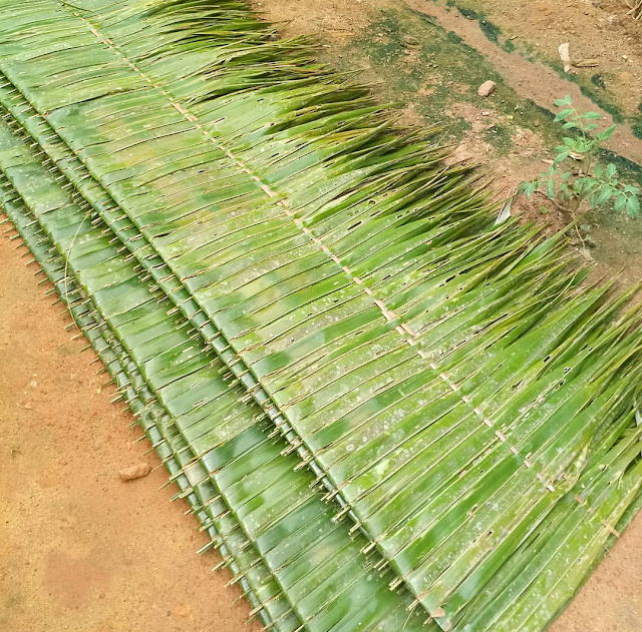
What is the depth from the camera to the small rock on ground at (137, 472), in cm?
168.0
